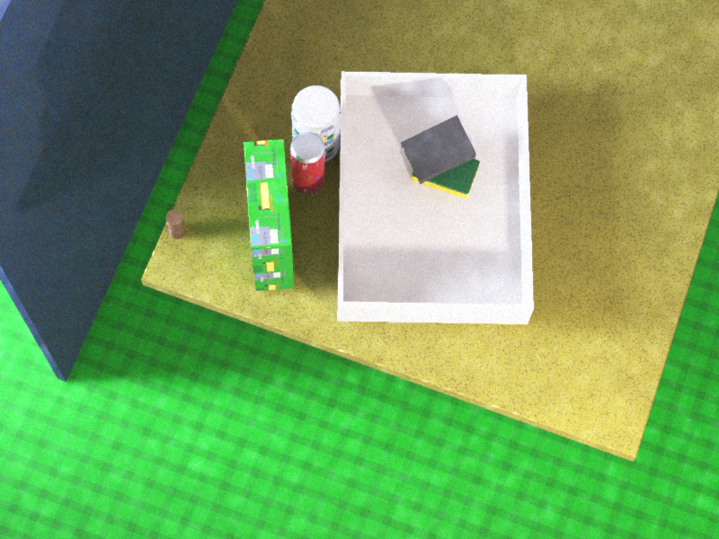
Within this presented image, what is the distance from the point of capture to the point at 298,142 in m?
2.414

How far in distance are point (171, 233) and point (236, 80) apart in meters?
0.298

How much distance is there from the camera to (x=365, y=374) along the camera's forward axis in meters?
3.387

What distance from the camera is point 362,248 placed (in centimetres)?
249.7

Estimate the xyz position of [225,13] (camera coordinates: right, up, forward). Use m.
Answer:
(-0.311, 0.595, 3.611)

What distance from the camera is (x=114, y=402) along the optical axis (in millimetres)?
3351

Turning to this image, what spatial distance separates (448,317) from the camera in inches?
95.93

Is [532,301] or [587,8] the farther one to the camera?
[587,8]

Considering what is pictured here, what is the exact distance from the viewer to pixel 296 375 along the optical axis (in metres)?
3.382

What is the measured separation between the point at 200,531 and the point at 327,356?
46.5cm

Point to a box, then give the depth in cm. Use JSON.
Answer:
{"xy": [439, 149], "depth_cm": 247.1}

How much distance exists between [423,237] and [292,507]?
0.985 metres

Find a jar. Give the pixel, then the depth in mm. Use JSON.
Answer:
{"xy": [318, 117], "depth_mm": 2421}

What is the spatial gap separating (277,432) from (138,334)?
0.375m

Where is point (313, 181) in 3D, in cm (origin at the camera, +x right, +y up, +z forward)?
(-7.4, 13.9, 248.0)

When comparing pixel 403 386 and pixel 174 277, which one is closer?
pixel 174 277

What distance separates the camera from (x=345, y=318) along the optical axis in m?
2.446

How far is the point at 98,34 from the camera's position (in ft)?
9.029
